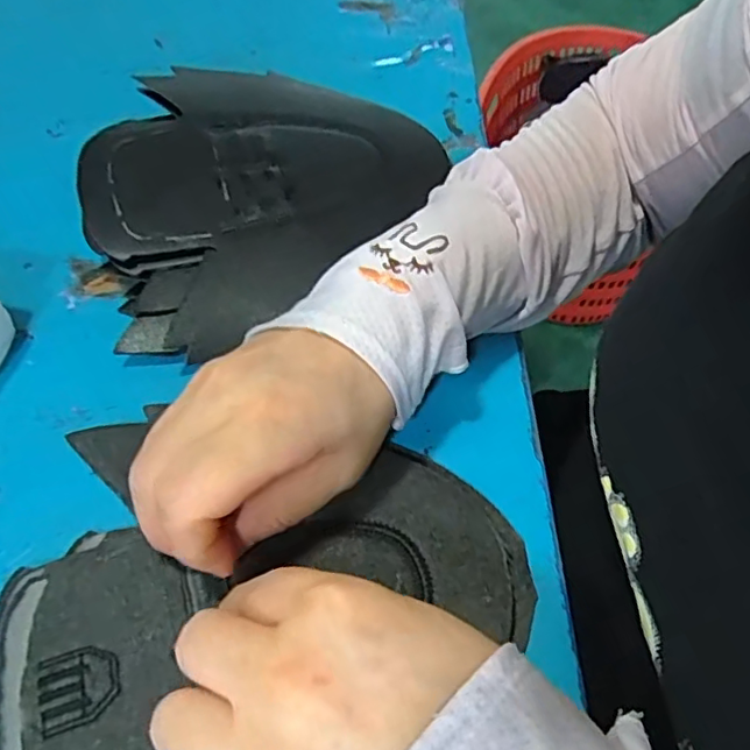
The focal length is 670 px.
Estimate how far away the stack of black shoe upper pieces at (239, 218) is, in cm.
38.0
